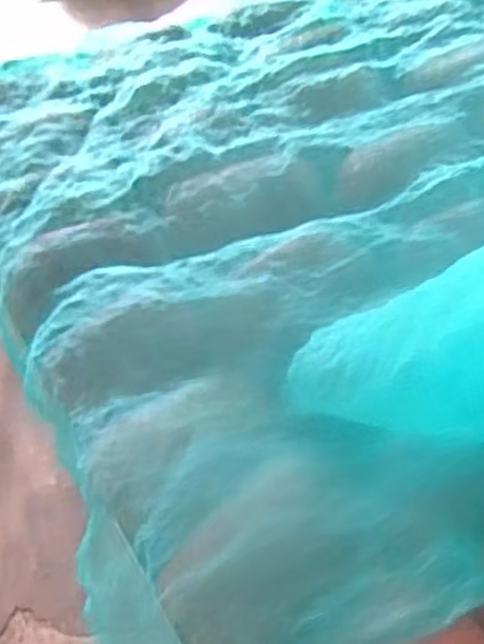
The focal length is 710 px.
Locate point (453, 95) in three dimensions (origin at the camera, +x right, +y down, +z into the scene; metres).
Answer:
(0.207, -0.216, 0.719)

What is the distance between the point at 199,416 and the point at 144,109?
0.40m

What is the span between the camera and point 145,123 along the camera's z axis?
0.76 m

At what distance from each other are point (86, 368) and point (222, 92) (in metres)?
0.36

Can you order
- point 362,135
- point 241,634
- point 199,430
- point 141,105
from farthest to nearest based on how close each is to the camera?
1. point 141,105
2. point 362,135
3. point 199,430
4. point 241,634

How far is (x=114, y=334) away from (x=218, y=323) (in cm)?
7.9

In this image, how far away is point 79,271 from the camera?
0.63 m

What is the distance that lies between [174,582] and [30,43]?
3.234 ft

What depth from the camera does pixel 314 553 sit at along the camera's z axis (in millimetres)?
402

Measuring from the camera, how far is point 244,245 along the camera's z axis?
23.76 inches

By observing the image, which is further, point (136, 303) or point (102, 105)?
point (102, 105)

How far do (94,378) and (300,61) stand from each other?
1.429 ft

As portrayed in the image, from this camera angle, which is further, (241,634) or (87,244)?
(87,244)

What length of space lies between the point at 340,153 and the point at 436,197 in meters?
0.11

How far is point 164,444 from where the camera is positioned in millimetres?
480

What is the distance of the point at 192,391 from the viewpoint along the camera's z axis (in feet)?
1.70

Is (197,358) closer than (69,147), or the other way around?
(197,358)

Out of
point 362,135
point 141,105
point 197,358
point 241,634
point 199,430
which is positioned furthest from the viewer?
point 141,105

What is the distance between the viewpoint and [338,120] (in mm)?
730

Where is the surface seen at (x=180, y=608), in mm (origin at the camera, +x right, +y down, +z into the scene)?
(-38, 175, 415)

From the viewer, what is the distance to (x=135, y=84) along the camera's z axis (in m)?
0.80

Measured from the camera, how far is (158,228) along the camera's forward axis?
25.60 inches

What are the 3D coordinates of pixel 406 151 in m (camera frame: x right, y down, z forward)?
(0.151, -0.151, 0.667)
